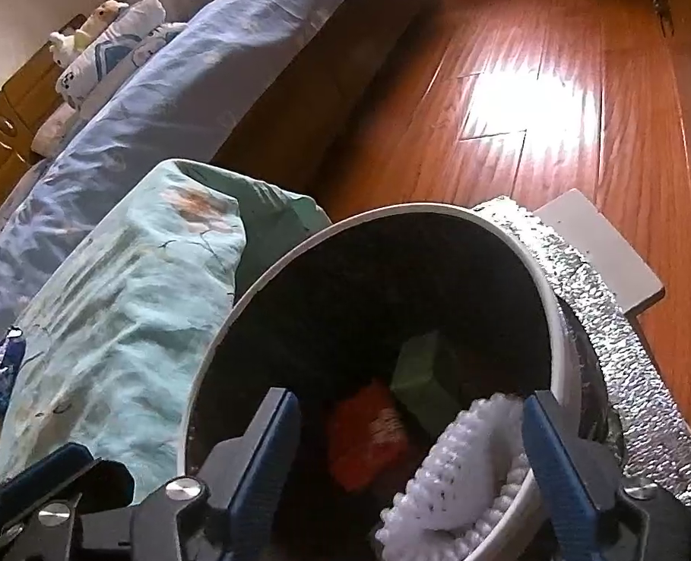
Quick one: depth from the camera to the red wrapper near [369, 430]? Close to 26.1 centimeters.
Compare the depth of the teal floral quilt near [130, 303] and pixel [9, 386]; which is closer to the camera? The teal floral quilt near [130, 303], by the look of it.
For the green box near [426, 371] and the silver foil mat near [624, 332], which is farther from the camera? The silver foil mat, it's more distant.
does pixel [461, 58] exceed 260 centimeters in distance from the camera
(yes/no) No
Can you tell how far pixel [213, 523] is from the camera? Around 7.3 centimeters.
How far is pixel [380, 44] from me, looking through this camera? It's 132.4 centimeters away.
